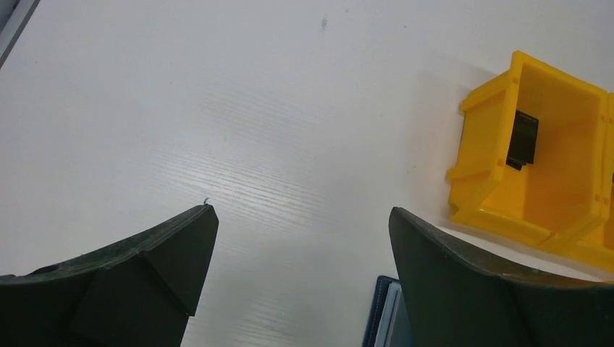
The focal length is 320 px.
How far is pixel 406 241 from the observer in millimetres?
121

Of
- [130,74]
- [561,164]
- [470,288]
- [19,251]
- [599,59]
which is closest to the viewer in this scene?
[470,288]

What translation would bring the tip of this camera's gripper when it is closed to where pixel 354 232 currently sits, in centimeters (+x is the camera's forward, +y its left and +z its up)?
(17.6, -4.9, -4.1)

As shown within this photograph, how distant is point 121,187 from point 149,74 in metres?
0.114

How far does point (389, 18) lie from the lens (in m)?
0.381

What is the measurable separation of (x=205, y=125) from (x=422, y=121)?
24.2 cm

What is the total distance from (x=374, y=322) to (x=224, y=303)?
0.149 m

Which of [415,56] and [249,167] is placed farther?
[415,56]

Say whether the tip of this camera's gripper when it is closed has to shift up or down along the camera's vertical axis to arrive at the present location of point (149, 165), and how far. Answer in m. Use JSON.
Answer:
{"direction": "up", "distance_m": 0.028}

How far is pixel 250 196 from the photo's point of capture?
0.309 metres

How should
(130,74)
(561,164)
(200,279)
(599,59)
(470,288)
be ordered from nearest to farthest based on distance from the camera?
(470,288) → (200,279) → (130,74) → (561,164) → (599,59)

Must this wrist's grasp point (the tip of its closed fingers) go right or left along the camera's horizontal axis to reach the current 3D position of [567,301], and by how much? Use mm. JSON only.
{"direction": "right", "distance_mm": 42}

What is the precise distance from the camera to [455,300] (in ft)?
0.261

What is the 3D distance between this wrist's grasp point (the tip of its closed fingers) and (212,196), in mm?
176

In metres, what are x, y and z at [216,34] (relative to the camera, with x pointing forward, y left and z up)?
(0.330, 0.100, 0.151)

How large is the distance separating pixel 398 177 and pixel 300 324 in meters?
0.183

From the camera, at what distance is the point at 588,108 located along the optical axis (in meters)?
0.336

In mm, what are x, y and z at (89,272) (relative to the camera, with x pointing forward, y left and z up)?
(69, 49, -21)

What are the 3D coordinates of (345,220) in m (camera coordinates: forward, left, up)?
(0.326, -0.035, -0.044)

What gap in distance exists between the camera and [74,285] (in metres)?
0.062

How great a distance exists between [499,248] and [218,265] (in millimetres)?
312

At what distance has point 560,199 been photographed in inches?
13.03

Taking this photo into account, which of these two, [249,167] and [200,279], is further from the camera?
[249,167]

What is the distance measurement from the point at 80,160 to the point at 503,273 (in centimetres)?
33.1

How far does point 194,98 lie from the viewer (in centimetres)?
31.3

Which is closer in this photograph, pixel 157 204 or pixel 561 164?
pixel 157 204

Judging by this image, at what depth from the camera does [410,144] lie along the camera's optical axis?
0.357 meters
